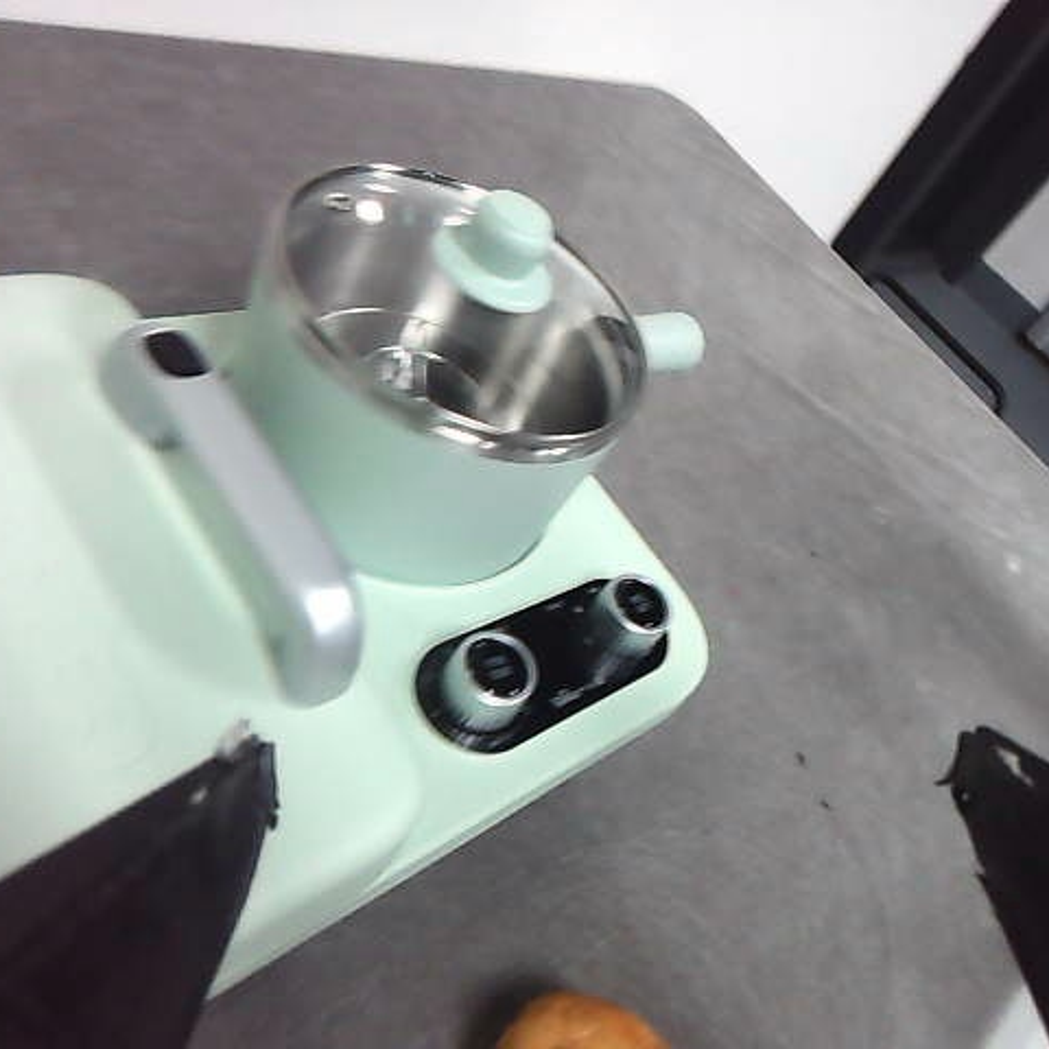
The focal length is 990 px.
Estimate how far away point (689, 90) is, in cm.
111.2
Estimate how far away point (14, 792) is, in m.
0.260
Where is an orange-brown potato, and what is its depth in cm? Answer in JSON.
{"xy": [564, 1017], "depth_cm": 36.3}
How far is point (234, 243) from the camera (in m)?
0.572
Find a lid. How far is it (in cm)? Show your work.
Location: (438, 293)
Opposite edges: (293, 196), (628, 414)
Apparent size = sqrt((628 - 293)^2 + (414 - 196)^2) = 400 px
Physical size: about 15.5 cm
Depth = focal length * physical size / apparent size = 990 * 15.5 / 400 = 38.4 cm
